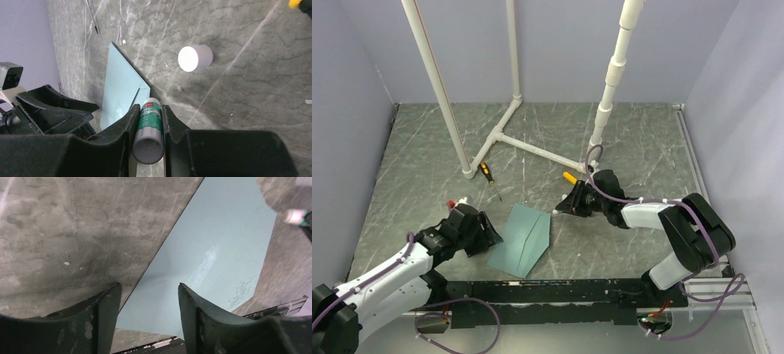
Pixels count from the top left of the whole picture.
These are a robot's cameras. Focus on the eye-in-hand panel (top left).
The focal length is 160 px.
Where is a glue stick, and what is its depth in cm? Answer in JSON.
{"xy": [148, 129], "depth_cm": 10.1}
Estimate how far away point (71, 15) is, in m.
0.368
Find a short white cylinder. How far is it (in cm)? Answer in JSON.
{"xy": [195, 58], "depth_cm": 11.7}
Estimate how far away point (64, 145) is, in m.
0.033
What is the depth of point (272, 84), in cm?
10.2
